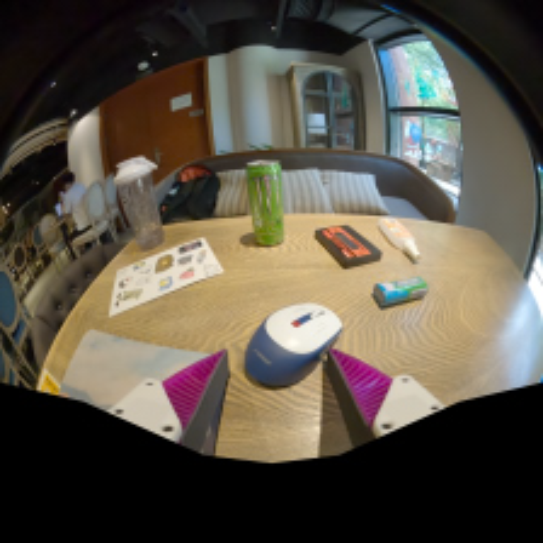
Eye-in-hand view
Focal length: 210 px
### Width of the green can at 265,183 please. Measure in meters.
I'd put it at 0.053 meters.

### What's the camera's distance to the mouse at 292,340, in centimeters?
Roughly 18.3 centimeters from the viewpoint.

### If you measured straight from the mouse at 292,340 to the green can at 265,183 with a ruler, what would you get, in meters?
About 0.247 meters apart.

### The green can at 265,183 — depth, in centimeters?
Somewhere near 32.1 centimeters.

